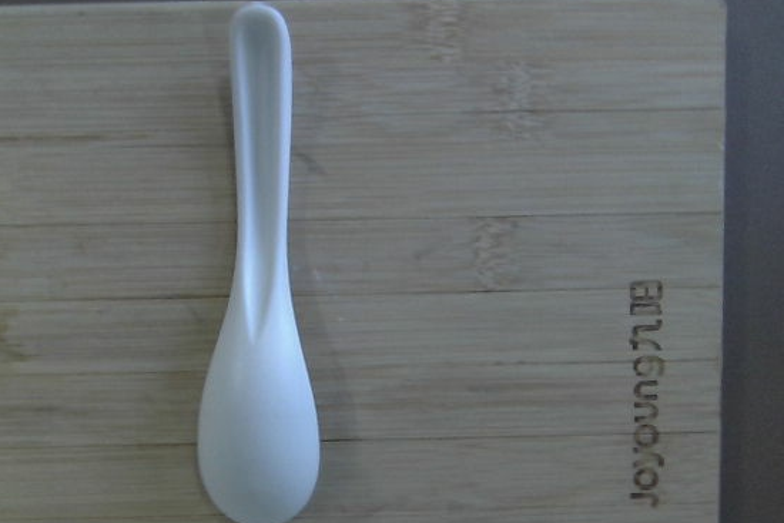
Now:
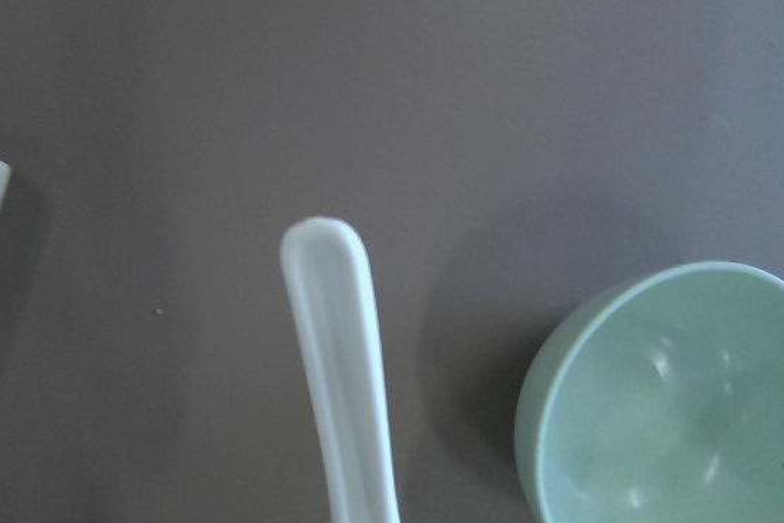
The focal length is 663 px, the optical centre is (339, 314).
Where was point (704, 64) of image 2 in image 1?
out of view
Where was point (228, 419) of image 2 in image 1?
out of view
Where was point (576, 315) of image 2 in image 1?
out of view
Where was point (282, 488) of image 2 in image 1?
out of view
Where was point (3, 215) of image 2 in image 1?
[736, 58]
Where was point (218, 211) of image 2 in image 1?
out of view
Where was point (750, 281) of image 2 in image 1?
out of view
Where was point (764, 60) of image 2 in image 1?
out of view
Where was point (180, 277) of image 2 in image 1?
out of view
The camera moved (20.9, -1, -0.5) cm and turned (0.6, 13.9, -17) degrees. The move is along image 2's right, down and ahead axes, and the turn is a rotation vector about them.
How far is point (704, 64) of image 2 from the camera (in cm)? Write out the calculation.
In image 1: out of view, so can't triangulate
Depth by eye ≈ 28.6 cm
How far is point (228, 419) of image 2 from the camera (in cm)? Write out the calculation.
In image 1: out of view, so can't triangulate
Depth by eye ≈ 25.8 cm
